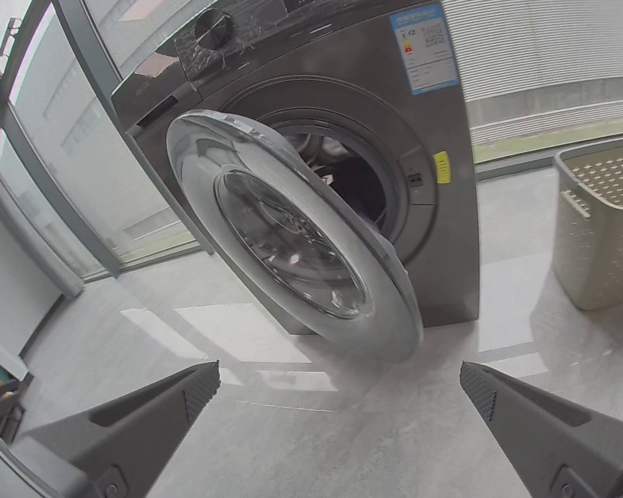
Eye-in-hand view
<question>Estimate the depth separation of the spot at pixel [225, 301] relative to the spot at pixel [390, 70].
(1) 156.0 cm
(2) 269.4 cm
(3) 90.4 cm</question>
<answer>3</answer>
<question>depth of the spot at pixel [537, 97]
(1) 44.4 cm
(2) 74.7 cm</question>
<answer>2</answer>
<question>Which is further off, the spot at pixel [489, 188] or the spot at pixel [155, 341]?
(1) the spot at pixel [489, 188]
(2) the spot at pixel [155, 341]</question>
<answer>2</answer>
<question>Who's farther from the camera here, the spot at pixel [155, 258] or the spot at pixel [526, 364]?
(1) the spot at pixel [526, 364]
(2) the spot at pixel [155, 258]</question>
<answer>2</answer>
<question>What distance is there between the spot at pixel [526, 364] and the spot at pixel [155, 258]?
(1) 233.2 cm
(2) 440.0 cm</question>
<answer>1</answer>
